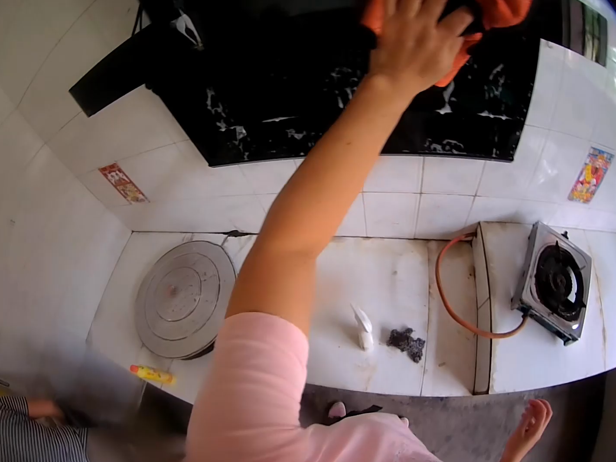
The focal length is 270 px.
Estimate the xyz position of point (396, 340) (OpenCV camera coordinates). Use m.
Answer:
(0.299, 0.352, 0.793)

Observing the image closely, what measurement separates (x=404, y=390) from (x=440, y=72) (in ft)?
2.839

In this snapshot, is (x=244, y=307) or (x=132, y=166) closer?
(x=244, y=307)

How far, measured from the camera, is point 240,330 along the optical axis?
0.191 m

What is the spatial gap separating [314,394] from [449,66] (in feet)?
4.875

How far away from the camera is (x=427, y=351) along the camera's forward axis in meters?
0.774

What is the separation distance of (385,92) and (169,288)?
1.055 metres

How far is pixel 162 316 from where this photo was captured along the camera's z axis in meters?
0.949

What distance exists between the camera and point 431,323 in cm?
82.2

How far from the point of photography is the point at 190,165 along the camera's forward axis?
939mm

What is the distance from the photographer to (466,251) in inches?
36.78

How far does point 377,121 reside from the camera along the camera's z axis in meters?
0.242

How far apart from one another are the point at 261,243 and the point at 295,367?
118 millimetres

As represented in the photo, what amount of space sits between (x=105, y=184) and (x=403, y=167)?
4.497ft

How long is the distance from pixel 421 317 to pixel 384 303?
146 mm

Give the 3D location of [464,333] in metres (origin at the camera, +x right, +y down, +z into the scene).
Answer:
(0.559, 0.345, 0.769)

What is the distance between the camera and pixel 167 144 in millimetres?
836

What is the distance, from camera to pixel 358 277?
98.9 centimetres

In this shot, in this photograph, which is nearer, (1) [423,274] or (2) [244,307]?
(2) [244,307]

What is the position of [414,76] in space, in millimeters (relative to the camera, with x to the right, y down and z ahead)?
(113, -156, 224)
